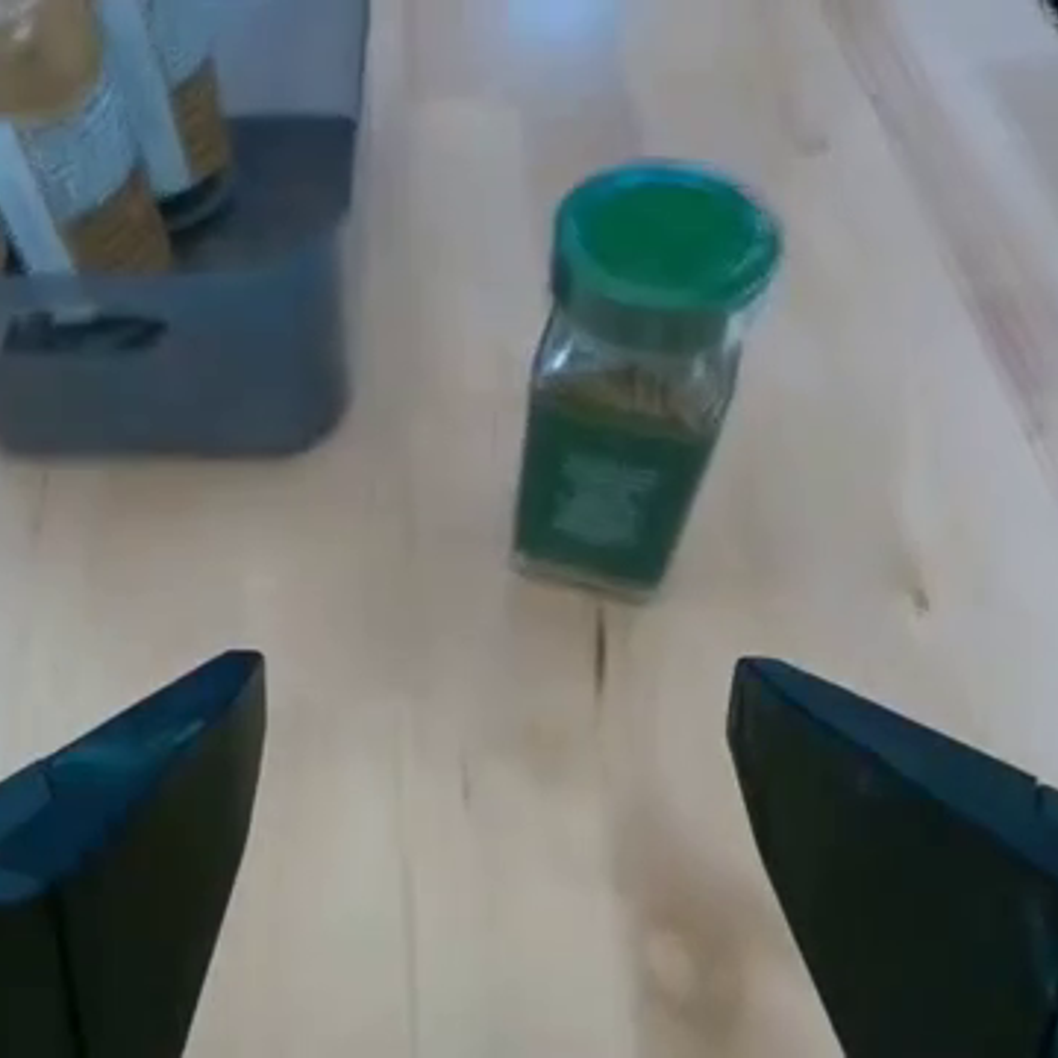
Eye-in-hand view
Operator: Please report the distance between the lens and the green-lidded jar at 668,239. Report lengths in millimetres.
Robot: Depth: 182 millimetres.
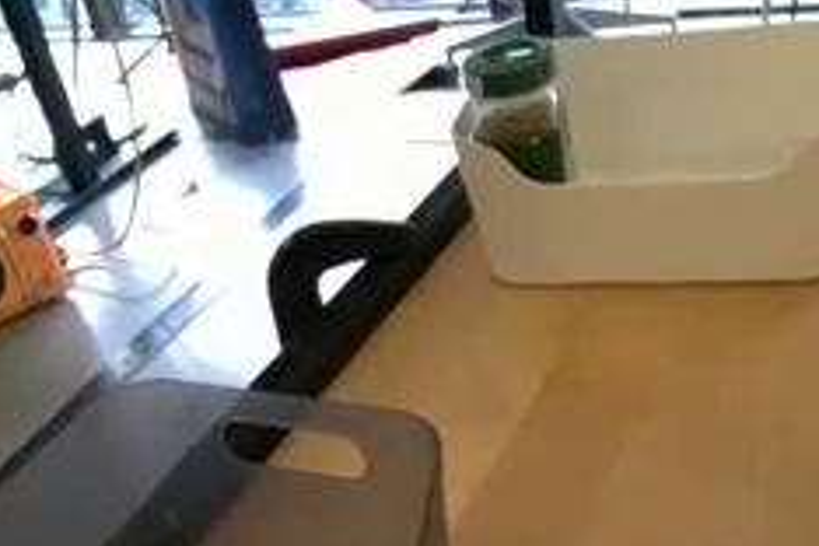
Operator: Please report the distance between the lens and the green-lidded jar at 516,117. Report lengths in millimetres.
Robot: Depth: 528 millimetres.
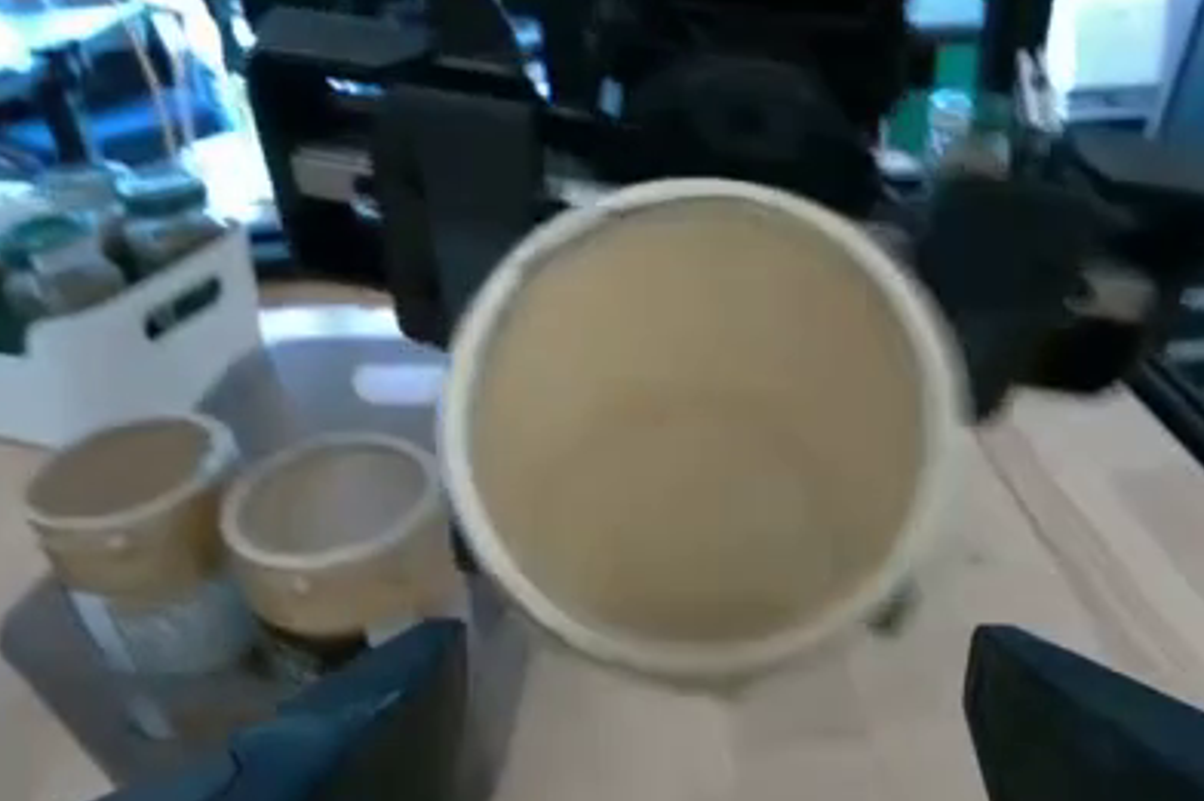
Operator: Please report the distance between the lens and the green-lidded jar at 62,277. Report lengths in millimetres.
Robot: Depth: 463 millimetres.
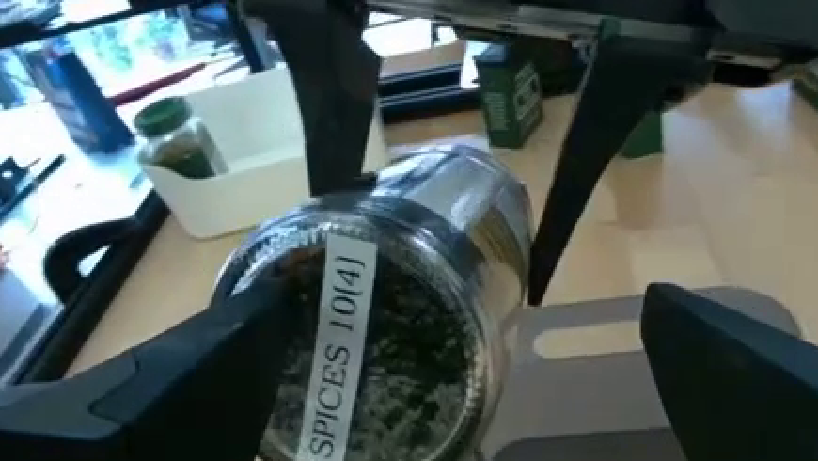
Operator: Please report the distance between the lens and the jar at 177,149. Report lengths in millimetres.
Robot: Depth: 466 millimetres.
